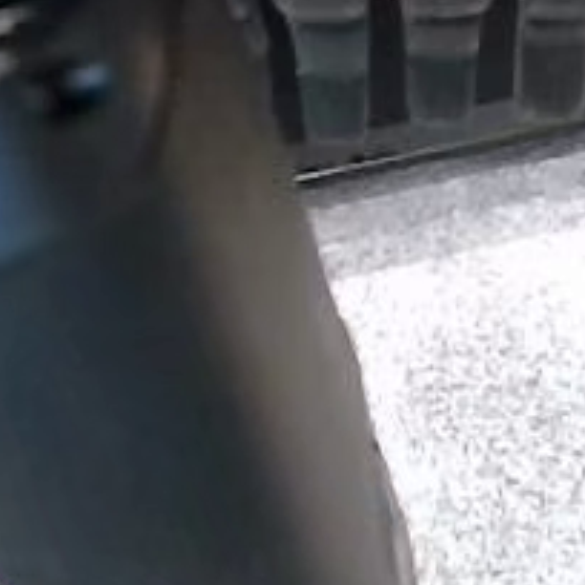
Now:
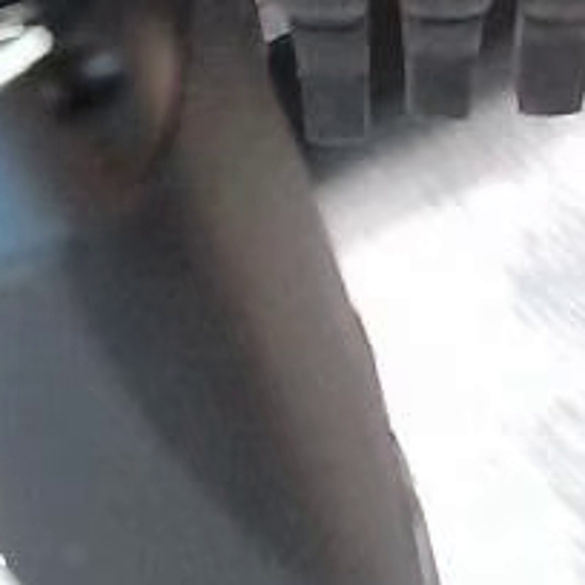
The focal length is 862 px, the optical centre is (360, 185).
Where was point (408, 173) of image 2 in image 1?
hidden
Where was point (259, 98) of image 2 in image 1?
on the gripper
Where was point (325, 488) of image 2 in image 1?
on the gripper
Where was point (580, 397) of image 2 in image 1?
[463, 561]
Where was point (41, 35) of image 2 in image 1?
moved
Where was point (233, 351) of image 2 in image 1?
on the gripper
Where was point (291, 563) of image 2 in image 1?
on the gripper
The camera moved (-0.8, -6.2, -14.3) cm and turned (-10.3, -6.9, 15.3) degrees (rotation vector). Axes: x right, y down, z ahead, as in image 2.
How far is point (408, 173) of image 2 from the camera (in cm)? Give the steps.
Match in image 1: hidden, so can't triangulate
Depth ≈ 74.8 cm
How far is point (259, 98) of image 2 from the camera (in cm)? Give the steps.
Match in image 1: it moves with the camera, so can't triangulate
Depth ≈ 7.4 cm
